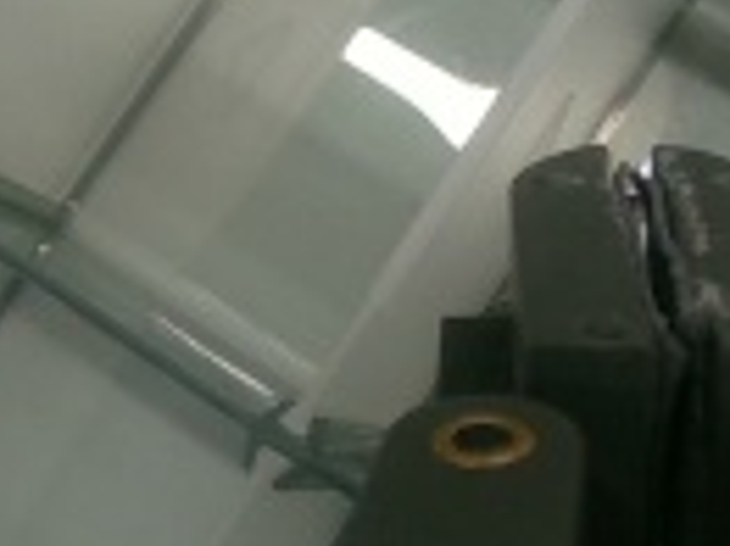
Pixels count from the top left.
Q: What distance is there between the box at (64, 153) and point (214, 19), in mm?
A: approximately 24 mm
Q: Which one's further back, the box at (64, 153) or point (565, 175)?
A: the box at (64, 153)
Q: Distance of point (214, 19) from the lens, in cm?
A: approximately 14.8 cm
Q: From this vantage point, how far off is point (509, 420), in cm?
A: approximately 7.6 cm
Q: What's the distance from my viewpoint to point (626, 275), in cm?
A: approximately 8.5 cm
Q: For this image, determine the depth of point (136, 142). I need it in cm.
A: approximately 14.7 cm
